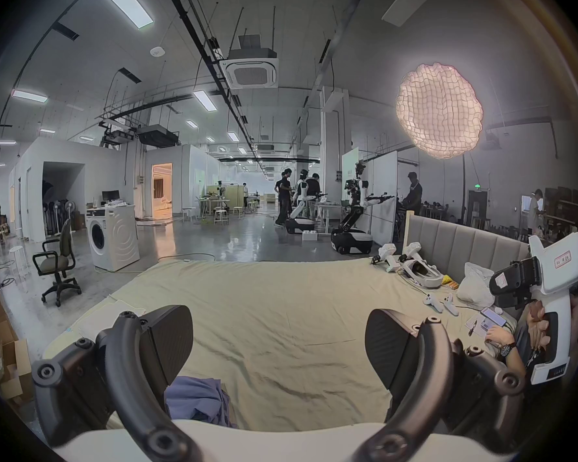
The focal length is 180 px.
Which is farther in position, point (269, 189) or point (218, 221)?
point (269, 189)

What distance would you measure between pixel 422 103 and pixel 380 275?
1441 mm

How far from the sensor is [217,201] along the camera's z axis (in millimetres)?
6546

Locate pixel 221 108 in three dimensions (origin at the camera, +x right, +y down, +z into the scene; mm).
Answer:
(-2639, -4843, 5899)

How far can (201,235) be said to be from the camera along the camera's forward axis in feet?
13.704

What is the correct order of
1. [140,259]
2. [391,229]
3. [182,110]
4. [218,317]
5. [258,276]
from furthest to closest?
[182,110], [391,229], [140,259], [258,276], [218,317]

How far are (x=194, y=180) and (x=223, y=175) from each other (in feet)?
4.292

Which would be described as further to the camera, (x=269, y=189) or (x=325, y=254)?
(x=269, y=189)

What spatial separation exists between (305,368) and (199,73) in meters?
6.827

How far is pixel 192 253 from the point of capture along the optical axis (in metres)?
2.781

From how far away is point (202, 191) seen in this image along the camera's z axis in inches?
288.09

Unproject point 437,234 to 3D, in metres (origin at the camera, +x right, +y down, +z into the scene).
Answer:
(1.037, 0.027, 1.013)

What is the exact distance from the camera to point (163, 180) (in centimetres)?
638.3

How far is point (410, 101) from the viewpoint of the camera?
109.6 cm

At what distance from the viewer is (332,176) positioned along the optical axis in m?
6.183

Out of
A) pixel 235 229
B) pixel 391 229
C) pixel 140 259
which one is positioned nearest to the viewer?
pixel 140 259

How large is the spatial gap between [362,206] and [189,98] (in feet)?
16.408

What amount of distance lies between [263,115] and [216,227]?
18.785ft

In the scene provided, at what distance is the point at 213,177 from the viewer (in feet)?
24.607

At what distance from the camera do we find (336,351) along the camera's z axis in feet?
1.618

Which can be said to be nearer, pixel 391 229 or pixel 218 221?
pixel 391 229

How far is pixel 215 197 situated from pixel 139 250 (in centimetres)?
462.3

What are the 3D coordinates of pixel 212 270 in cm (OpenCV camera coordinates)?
(-47.5, 25.1, 106.7)
